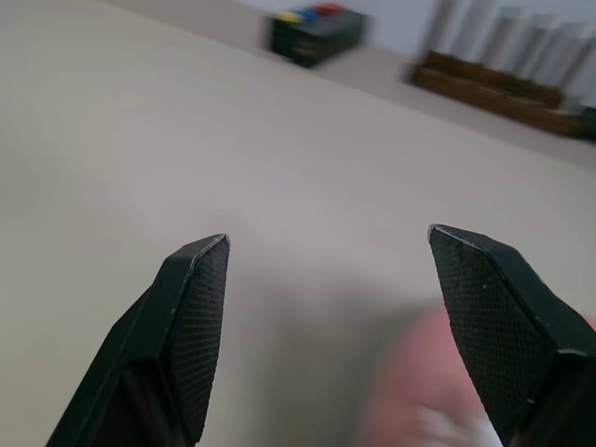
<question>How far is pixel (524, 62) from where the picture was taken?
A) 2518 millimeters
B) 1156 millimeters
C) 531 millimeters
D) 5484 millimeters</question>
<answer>C) 531 millimeters</answer>
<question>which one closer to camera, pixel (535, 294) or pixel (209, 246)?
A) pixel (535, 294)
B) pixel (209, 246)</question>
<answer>A) pixel (535, 294)</answer>
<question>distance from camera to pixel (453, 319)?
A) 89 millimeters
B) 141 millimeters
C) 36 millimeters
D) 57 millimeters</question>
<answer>A) 89 millimeters</answer>
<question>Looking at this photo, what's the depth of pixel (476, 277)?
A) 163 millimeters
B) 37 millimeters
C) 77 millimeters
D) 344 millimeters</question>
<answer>C) 77 millimeters</answer>
